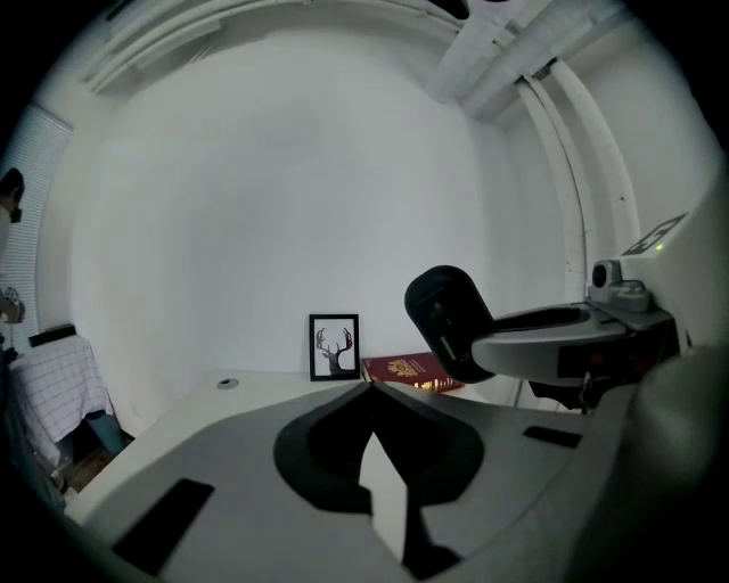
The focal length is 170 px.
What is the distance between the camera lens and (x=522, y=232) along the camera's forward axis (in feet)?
2.08

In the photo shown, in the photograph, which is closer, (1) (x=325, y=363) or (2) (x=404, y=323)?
(1) (x=325, y=363)

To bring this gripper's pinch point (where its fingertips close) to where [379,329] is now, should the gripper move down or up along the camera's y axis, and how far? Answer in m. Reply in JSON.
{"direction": "down", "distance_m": 0.066}

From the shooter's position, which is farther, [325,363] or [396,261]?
[396,261]

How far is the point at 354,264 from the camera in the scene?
0.51m

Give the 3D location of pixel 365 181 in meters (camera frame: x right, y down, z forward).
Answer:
(-0.004, -0.361, 0.504)

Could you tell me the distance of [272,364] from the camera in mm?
482

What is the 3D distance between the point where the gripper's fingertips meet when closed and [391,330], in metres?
0.44

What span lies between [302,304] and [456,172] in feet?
2.48

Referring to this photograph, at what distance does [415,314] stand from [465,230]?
61.0cm

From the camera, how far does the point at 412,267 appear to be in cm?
54.5

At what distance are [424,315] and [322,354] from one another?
42.6 centimetres

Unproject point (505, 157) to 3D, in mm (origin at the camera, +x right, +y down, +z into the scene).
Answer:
(723, -702, 608)

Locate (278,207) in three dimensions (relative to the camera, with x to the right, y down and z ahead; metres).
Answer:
(-0.270, -0.260, 0.464)

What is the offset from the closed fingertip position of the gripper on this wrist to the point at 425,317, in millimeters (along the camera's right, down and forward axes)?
(37, -34, 16)

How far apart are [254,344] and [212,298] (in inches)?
8.00

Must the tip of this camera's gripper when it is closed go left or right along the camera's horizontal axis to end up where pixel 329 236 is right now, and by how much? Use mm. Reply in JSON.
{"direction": "left", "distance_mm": 118}

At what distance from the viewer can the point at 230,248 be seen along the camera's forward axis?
44.5 centimetres

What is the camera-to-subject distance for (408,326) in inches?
21.70

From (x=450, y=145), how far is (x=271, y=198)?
2.413 ft

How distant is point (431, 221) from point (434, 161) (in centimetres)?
26.3

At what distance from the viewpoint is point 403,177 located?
524 mm

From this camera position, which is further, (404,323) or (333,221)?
(404,323)

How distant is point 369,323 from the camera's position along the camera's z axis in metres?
0.53

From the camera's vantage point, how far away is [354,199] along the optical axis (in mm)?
502
